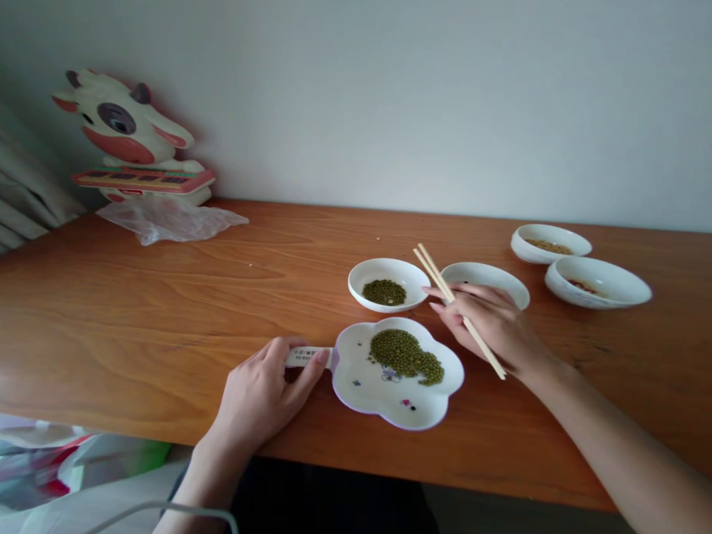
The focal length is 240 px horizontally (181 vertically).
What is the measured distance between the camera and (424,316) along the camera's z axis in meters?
0.367

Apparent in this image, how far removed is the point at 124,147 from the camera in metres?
0.442

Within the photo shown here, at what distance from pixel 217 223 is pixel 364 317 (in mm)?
397

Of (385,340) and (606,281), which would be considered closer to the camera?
(385,340)

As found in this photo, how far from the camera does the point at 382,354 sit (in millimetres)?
306

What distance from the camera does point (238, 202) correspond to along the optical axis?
1.953ft

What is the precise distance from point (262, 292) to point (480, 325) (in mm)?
304

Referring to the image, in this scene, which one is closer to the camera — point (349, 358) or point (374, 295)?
point (349, 358)

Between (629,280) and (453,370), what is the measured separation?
0.348 meters

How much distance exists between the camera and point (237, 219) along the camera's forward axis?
50.1 centimetres

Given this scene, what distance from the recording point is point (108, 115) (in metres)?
0.388

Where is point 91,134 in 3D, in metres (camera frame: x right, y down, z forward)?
(-0.523, -0.347, 0.425)

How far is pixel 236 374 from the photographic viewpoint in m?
0.243

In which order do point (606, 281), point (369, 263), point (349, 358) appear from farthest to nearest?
point (606, 281) → point (369, 263) → point (349, 358)

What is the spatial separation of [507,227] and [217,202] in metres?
0.717

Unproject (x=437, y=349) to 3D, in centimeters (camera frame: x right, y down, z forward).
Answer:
(9.6, 13.2, 29.6)

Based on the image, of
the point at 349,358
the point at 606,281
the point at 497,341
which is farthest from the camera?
the point at 606,281

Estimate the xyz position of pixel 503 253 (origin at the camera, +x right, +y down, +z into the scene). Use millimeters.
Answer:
(294, -37, 502)

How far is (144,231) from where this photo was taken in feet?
1.297

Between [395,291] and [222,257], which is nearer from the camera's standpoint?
[395,291]

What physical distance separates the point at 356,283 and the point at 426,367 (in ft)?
0.557

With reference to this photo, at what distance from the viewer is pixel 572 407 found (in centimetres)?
24.1

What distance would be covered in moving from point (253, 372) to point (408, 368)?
18.0 cm
